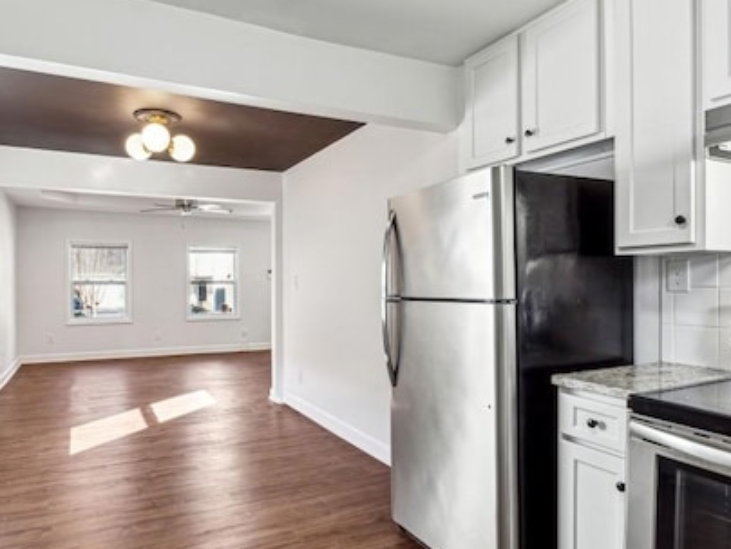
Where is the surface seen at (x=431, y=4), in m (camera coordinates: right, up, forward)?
(0.28, 1.19, 2.40)

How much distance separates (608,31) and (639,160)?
571 mm

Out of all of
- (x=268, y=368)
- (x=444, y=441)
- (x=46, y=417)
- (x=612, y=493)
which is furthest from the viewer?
(x=268, y=368)

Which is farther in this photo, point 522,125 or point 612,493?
point 522,125

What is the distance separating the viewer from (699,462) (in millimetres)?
1534

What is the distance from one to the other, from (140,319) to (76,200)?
2.32 metres

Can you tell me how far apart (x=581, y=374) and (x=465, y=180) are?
90 centimetres

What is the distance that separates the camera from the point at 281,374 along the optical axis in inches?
218

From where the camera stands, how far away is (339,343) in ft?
14.4

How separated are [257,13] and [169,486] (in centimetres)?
274

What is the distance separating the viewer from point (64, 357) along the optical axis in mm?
7822

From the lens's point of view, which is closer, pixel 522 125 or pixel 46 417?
pixel 522 125

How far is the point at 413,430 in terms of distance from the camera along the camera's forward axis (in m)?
2.51

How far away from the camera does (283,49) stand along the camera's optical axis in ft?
8.39

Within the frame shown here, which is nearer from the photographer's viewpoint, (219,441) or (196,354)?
(219,441)

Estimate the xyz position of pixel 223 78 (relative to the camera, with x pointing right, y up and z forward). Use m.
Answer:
(-0.67, 0.90, 2.39)

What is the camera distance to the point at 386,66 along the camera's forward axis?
2.87 meters

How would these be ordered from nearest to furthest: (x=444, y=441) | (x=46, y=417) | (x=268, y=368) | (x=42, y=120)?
1. (x=444, y=441)
2. (x=42, y=120)
3. (x=46, y=417)
4. (x=268, y=368)

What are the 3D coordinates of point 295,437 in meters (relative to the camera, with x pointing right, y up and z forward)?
(-0.60, -1.37, 4.27)

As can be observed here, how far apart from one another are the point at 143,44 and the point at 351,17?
0.95 m

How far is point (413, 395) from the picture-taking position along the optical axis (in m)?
2.51

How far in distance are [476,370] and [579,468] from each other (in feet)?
1.65

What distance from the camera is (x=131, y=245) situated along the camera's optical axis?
8352 mm
